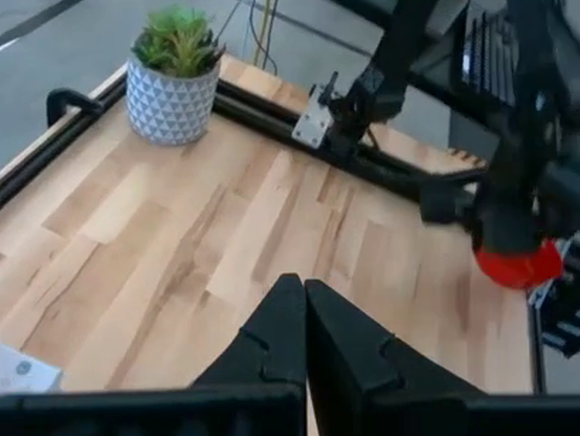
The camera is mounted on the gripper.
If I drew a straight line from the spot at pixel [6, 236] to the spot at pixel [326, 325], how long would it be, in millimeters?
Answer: 567 mm
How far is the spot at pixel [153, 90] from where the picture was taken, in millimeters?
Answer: 628 mm
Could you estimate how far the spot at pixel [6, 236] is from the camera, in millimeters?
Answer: 529 mm
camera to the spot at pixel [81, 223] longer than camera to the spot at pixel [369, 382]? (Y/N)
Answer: Y
